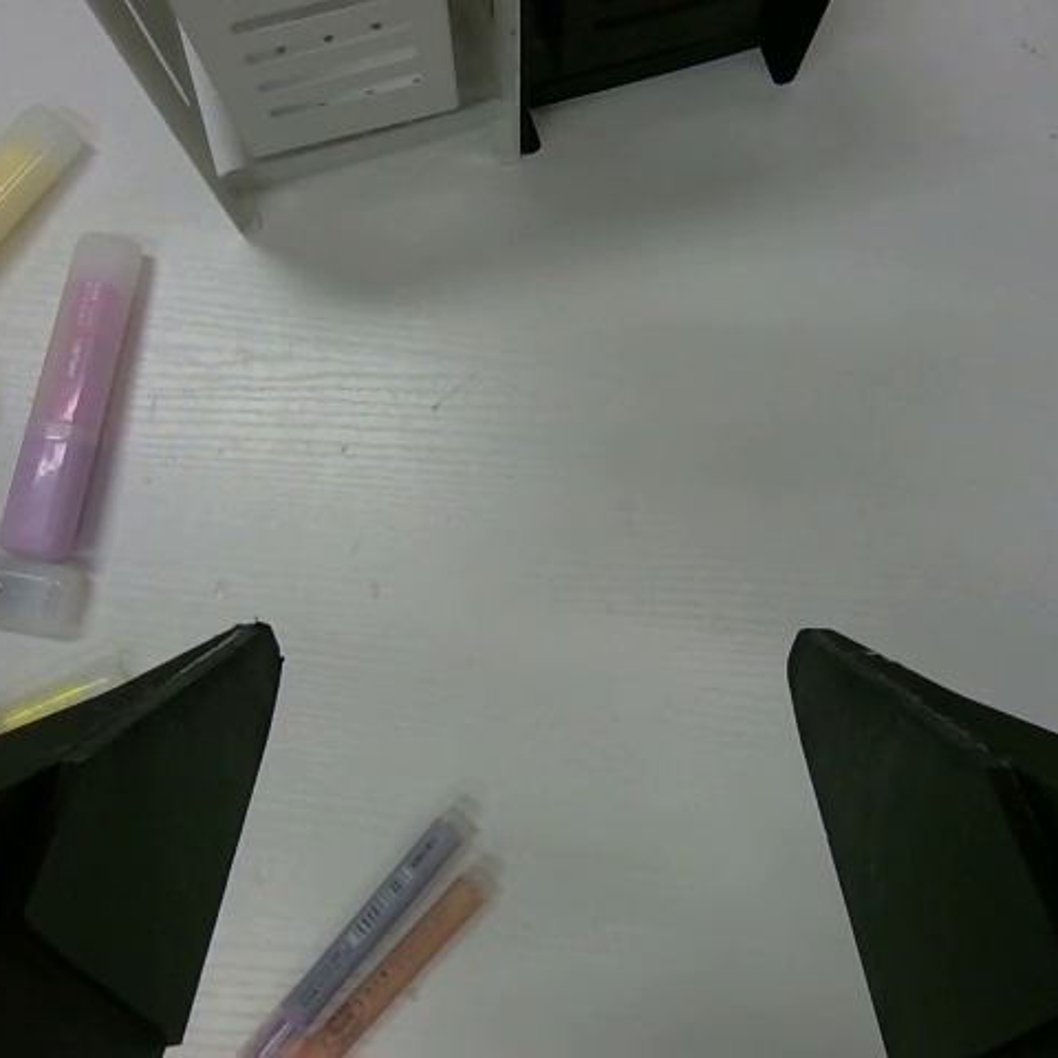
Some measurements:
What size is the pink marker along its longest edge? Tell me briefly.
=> Roughly 11.9 cm.
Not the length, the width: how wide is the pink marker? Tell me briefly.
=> About 2.3 cm, judging by the image.
